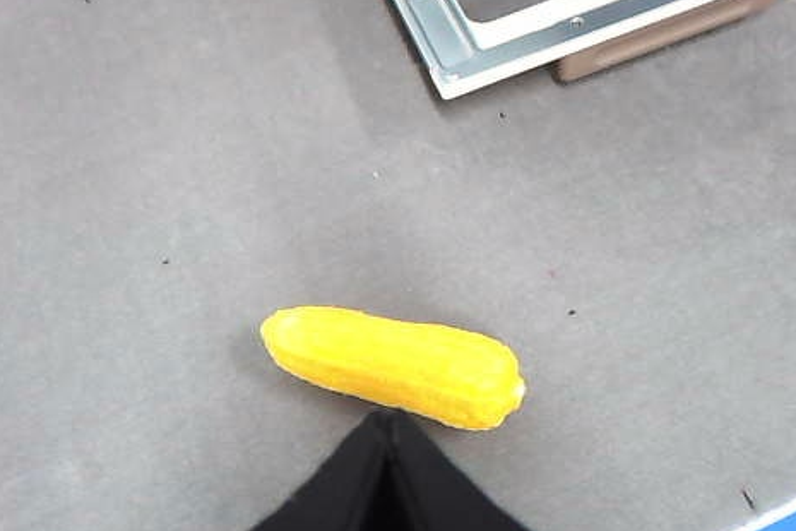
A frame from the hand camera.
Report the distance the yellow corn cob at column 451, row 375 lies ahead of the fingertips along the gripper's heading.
The along-axis distance from the fingertips to the yellow corn cob at column 451, row 375 works out to 20.6 cm.
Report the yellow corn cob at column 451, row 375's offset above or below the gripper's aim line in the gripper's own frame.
The gripper's vertical error to the yellow corn cob at column 451, row 375, expressed in its own frame, is 9.2 cm down.
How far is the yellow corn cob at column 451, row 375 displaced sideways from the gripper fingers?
Compared with the fingertips, the yellow corn cob at column 451, row 375 sits off to the side by 2.8 cm to the right.
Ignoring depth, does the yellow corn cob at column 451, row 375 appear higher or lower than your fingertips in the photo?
The yellow corn cob at column 451, row 375 is higher in the photo.
